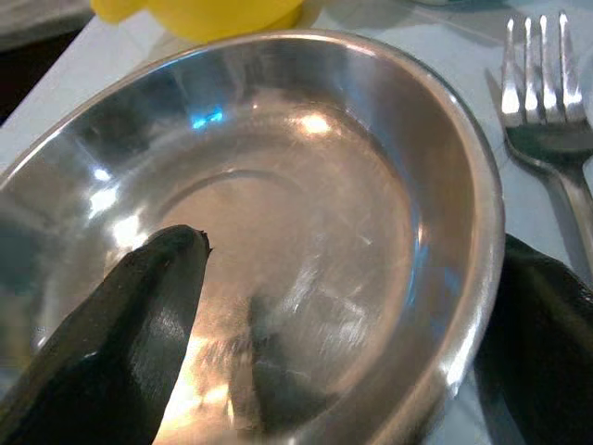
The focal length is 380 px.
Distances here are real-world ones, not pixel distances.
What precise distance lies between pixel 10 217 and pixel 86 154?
0.039 metres

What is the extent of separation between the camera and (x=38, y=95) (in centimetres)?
26.6

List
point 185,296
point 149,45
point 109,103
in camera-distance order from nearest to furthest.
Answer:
point 185,296
point 109,103
point 149,45

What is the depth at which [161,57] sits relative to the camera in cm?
24.2

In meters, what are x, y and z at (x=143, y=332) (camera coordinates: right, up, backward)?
(-0.027, -0.019, -0.065)

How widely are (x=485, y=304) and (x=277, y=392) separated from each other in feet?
0.209

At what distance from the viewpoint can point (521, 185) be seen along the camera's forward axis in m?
0.115

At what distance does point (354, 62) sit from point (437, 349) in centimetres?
10.0

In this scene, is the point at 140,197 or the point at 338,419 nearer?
the point at 338,419

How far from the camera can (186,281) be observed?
0.288 feet

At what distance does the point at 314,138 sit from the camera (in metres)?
0.150

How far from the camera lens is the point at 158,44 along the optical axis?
249 millimetres

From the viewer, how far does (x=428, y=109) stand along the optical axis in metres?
0.106

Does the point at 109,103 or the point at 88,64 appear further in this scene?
the point at 88,64

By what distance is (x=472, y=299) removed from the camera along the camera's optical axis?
0.066m

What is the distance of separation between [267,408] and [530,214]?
93 mm

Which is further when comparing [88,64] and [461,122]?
[88,64]

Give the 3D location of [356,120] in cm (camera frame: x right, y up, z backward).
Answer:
(2.2, 3.8, -14.1)

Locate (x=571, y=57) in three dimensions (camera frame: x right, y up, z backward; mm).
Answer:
(90, 54, -122)

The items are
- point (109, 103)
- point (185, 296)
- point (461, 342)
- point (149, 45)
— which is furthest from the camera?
point (149, 45)

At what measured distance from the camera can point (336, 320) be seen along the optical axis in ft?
0.362

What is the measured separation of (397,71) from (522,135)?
4.5 centimetres

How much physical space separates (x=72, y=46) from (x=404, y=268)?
12.45 inches
